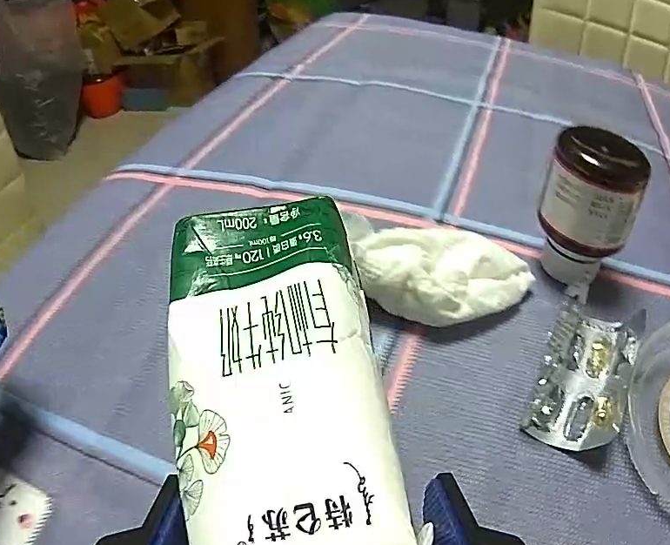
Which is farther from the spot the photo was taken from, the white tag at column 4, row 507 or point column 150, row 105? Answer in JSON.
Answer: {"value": "point column 150, row 105"}
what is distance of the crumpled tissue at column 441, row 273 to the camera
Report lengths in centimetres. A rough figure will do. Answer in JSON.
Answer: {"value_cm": 21}
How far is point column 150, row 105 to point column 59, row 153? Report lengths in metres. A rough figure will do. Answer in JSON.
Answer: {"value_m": 0.46}
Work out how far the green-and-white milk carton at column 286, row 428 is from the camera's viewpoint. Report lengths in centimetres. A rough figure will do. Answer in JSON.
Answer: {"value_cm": 10}
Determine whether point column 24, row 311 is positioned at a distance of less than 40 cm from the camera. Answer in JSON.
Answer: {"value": true}
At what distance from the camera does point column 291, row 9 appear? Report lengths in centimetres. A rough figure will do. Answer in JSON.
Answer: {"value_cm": 240}
